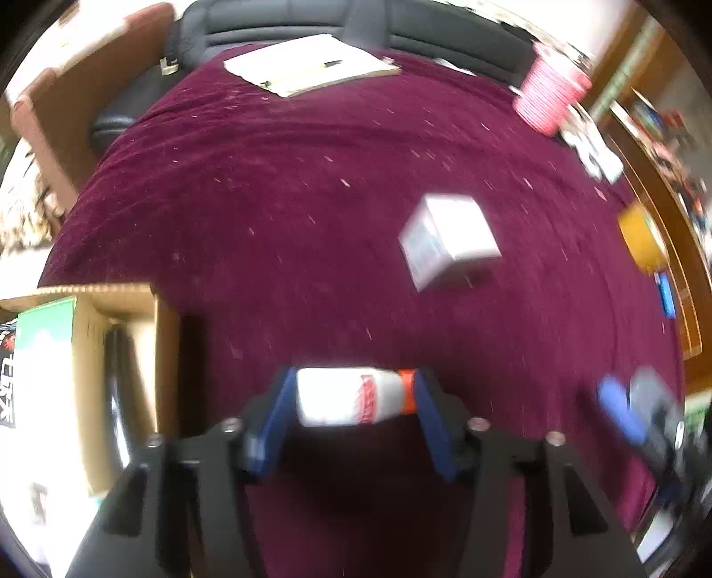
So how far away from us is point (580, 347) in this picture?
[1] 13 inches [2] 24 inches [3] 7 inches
[3] 7 inches
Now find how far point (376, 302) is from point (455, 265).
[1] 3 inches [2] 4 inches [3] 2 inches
[3] 2 inches
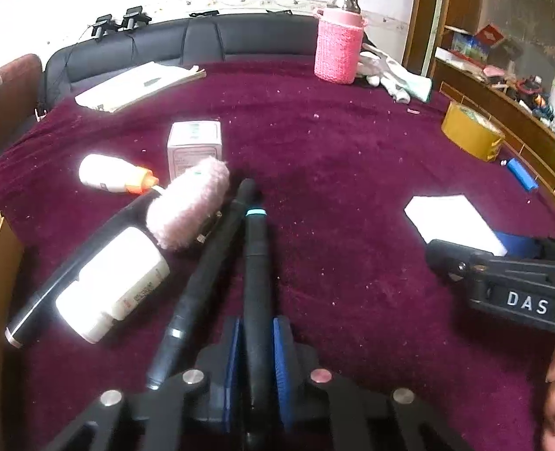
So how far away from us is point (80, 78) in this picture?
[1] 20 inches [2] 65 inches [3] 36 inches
[3] 36 inches
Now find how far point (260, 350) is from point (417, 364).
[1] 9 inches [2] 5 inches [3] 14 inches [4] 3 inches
[4] 3 inches
